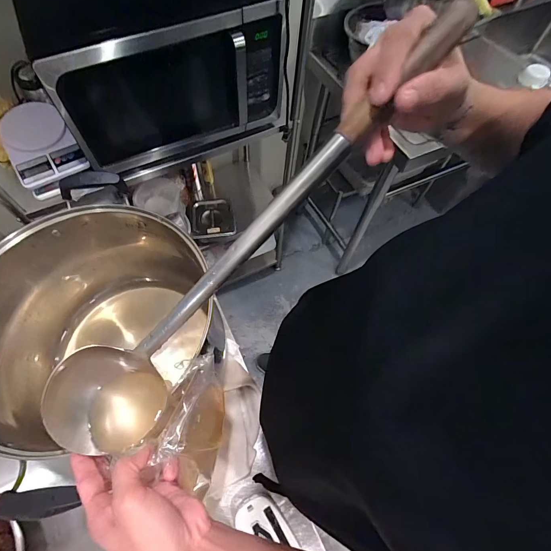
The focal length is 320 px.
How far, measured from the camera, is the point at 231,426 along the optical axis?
1.730ft

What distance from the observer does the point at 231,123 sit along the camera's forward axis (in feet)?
2.548

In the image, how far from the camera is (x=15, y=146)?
0.688 metres

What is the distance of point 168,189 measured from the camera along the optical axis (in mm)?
1021

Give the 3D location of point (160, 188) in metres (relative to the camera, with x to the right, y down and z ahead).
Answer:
(-0.376, -0.278, 1.006)

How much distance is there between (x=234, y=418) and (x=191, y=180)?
3.155 ft

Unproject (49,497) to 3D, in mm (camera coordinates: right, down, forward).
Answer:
(-209, 205, 274)

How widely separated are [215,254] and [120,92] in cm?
67.2

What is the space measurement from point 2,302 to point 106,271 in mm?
163

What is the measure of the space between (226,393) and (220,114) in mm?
617

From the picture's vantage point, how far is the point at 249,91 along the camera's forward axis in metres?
0.737

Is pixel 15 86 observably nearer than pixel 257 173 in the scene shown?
Yes

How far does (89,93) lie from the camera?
1.950 ft

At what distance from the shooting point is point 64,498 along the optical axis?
0.275m

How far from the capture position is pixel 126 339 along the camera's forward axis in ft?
2.028

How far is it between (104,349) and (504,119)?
0.437m

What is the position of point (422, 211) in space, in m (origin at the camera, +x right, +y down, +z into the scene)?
(0.732, -0.318, 1.683)

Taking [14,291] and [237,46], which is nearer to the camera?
[14,291]

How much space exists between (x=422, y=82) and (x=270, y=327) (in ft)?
4.205

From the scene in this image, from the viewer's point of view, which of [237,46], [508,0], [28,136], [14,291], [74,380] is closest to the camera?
[74,380]

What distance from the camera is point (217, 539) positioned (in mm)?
229

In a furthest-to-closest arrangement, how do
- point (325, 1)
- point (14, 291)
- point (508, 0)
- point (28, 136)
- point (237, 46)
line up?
point (508, 0) → point (325, 1) → point (28, 136) → point (237, 46) → point (14, 291)

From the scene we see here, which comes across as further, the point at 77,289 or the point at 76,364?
the point at 77,289
